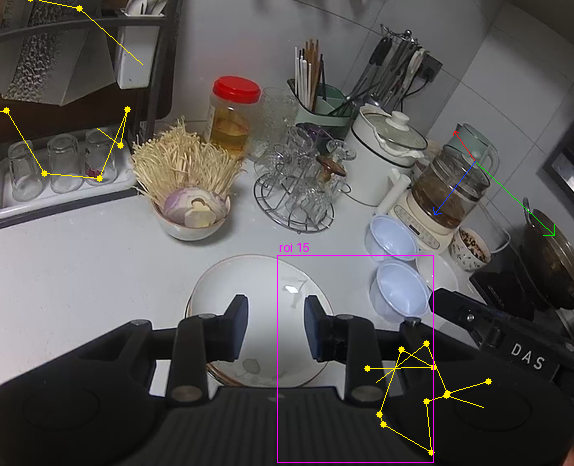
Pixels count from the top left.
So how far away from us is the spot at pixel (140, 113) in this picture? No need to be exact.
about 446 mm

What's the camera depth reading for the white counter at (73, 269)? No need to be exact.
about 350 mm

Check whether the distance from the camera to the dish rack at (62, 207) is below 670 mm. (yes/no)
yes

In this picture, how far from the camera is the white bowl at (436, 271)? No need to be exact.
about 608 mm

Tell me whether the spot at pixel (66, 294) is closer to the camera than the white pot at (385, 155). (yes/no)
yes

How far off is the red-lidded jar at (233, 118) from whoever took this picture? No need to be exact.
about 558 mm

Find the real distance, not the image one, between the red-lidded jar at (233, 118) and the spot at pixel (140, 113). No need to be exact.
about 183 mm

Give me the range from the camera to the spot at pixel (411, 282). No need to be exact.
about 544 mm

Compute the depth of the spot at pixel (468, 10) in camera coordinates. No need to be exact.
about 707 mm

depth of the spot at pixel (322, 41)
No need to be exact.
about 609 mm

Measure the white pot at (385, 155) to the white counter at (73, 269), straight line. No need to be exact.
about 610 mm

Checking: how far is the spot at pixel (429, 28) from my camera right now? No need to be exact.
about 716 mm

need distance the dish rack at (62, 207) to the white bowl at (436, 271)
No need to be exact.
about 725 mm

